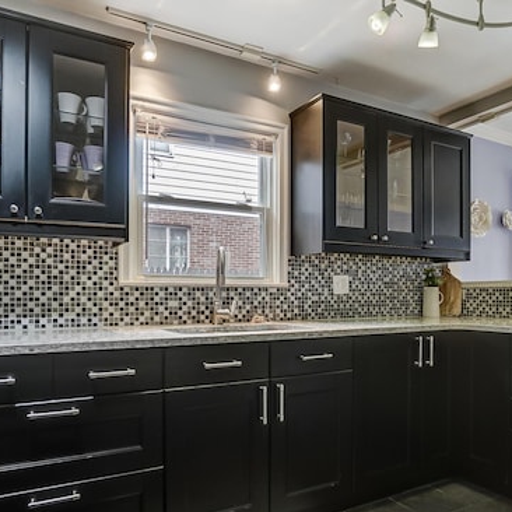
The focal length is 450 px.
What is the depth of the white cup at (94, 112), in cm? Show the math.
Edges: (94, 96), (94, 128)
True span ≈ 14.4 cm
Span in pixels = 128 − 96 = 32 px
Depth = focal length × true span / span in pixels = 450 × 14.4 / 32 = 202.5 cm
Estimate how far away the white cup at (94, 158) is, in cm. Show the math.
Edges: (92, 144), (92, 172)
True span ≈ 12.3 cm
Span in pixels = 172 − 144 = 28 px
Depth = focal length × true span / span in pixels = 450 × 12.3 / 28 = 197.7 cm
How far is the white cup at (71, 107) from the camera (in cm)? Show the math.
Edges: (70, 92), (70, 123)
True span ≈ 13.8 cm
Span in pixels = 123 − 92 = 31 px
Depth = focal length × true span / span in pixels = 450 × 13.8 / 31 = 200.3 cm
